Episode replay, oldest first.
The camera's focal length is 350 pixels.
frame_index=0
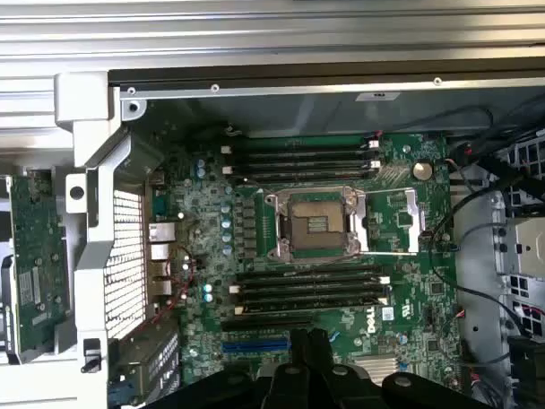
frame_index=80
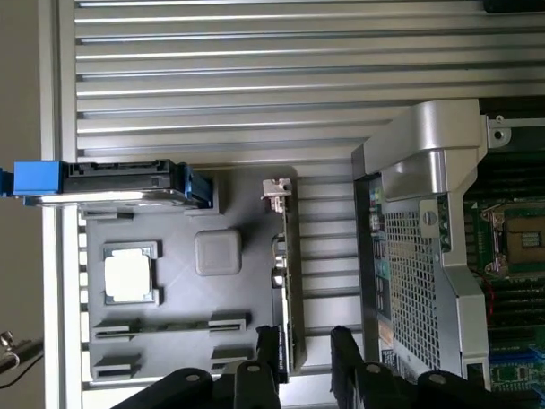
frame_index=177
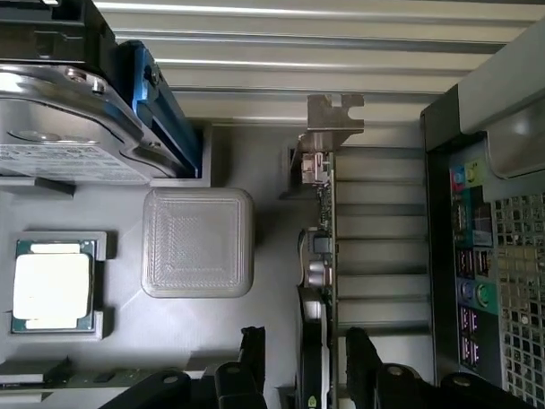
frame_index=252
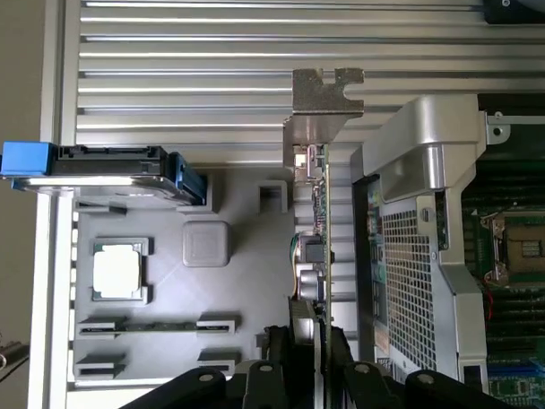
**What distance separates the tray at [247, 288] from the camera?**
It's 356 millimetres away.

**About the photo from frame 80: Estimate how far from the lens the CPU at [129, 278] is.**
344 millimetres or so.

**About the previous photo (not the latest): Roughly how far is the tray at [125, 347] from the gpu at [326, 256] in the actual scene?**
roughly 146 millimetres

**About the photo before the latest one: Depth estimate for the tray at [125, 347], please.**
It's 218 millimetres away.

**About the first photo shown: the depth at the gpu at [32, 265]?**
That's 306 millimetres.

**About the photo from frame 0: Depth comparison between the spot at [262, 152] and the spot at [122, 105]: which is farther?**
The spot at [262, 152].

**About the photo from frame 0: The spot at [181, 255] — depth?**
I'd estimate 356 millimetres.

